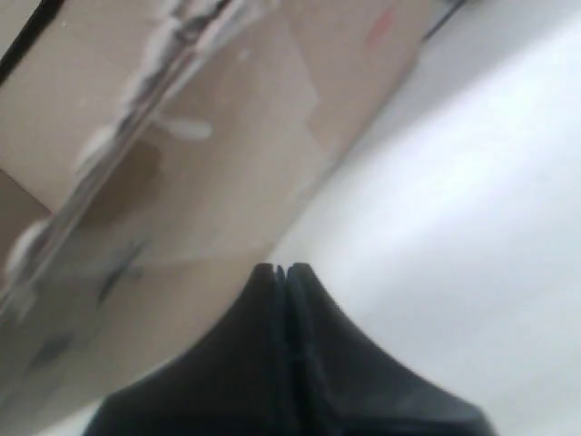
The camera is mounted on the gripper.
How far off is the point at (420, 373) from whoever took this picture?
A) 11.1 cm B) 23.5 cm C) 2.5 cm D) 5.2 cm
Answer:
B)
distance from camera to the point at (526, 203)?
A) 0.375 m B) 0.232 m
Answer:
B)
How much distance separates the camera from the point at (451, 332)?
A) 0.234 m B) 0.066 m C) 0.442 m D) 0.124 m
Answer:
A)
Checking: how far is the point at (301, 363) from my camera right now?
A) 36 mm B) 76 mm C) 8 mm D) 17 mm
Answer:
B)
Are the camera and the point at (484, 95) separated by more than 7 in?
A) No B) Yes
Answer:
B)
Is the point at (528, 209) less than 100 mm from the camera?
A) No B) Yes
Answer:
A)
